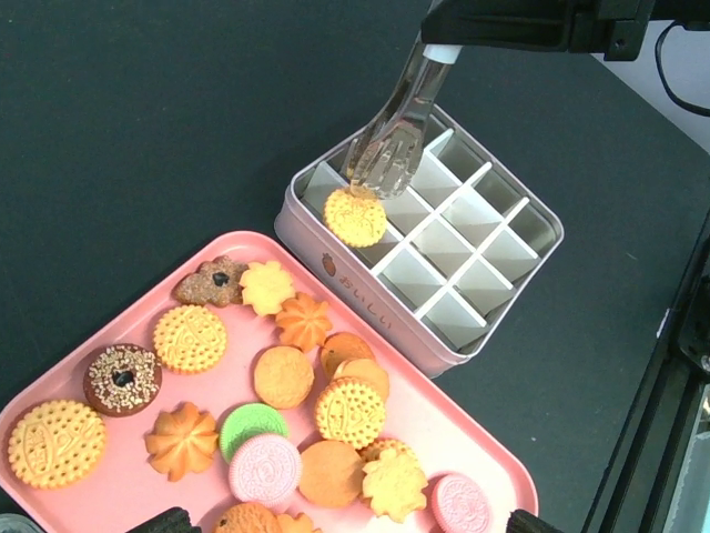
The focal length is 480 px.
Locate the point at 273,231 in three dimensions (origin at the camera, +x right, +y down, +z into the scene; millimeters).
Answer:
(-65, -28, 386)

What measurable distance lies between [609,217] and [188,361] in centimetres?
46.5

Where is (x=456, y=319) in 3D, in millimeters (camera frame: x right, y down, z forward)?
(77, 40, 366)

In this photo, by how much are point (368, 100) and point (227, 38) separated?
0.149 m

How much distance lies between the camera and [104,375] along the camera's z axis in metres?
0.282

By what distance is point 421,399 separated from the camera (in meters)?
0.359

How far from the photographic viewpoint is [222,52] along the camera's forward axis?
1.489 feet

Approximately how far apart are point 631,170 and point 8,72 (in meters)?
0.646

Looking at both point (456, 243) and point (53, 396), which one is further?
point (456, 243)

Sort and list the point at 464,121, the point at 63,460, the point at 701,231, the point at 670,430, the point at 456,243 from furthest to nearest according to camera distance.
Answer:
the point at 701,231, the point at 464,121, the point at 670,430, the point at 456,243, the point at 63,460

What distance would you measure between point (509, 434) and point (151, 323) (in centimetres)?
27.8

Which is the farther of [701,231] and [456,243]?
[701,231]

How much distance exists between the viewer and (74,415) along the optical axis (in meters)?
0.273

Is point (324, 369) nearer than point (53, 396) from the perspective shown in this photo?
No

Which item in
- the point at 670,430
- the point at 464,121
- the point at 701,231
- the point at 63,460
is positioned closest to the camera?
the point at 63,460

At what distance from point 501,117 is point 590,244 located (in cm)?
17.3

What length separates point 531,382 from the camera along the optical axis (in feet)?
1.324

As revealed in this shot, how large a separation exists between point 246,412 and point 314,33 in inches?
15.57

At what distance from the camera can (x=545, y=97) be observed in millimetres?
596

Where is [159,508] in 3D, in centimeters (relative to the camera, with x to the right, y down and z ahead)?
(-11.4, 14.0, 27.6)

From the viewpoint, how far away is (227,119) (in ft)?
1.380

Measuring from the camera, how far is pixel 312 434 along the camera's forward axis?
1.055ft

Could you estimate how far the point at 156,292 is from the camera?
0.322 meters
